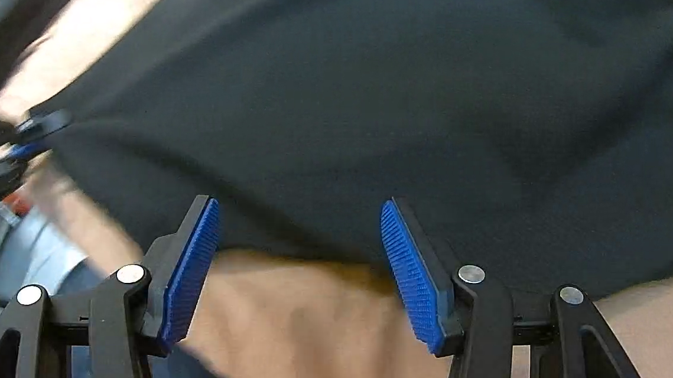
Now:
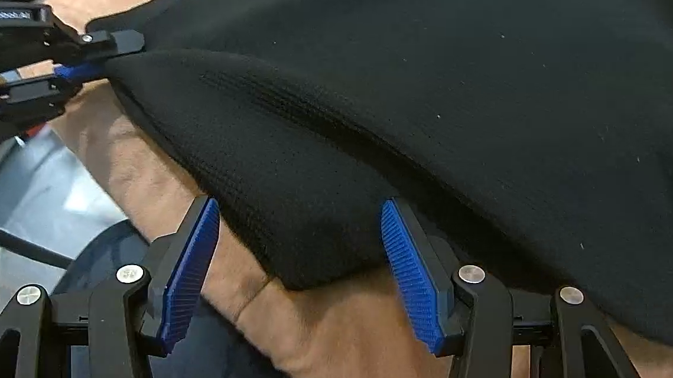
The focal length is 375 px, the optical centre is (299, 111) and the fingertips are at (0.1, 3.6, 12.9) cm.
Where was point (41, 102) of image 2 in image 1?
[4, 178]
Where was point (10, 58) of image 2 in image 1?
out of view
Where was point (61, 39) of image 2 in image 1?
[7, 130]
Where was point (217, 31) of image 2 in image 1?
[126, 94]
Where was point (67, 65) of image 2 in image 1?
[20, 144]
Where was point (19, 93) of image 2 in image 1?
out of view
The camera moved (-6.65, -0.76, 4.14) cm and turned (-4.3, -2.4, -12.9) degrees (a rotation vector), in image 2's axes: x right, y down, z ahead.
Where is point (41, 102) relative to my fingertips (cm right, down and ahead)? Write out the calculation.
Same point in image 1: (4, 178)
Lens distortion: too large to triangulate
Depth by eye ~ 17.8 cm
Right of the camera ~ -14.9 cm
Down from the camera ~ -0.5 cm
From the fingertips = (right, down, depth) - fingertips = (-14.9, -0.5, 17.8) - (0.1, 3.6, 12.9) = (-15.0, -4.1, 4.9) cm
If I closed now, would that point be between the fingertips? no
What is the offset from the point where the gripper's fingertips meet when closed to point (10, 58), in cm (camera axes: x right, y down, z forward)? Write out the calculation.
Same point in image 1: out of view, so can't triangulate
Depth by eye ~ 15.5 cm
Right of the camera ~ -15.5 cm
Down from the camera ~ -2.9 cm
From the fingertips = (right, down, depth) - fingertips = (-15.5, -2.9, 15.5) - (0.1, 3.6, 12.9) = (-15.6, -6.5, 2.6) cm
If I closed now, would that point be between the fingertips? no
